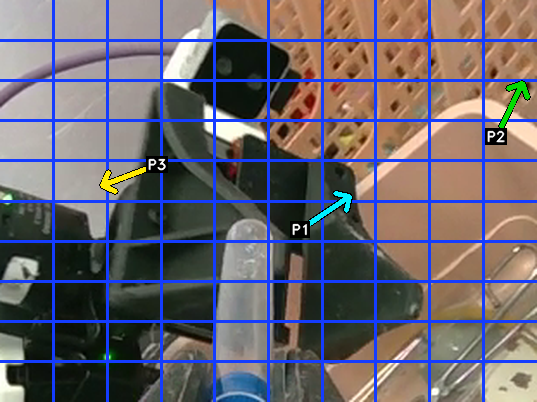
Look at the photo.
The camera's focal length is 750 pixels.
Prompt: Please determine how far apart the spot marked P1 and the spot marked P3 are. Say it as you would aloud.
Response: twenty-three inches

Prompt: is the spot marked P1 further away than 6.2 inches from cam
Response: yes

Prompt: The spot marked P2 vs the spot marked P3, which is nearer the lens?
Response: the spot marked P2

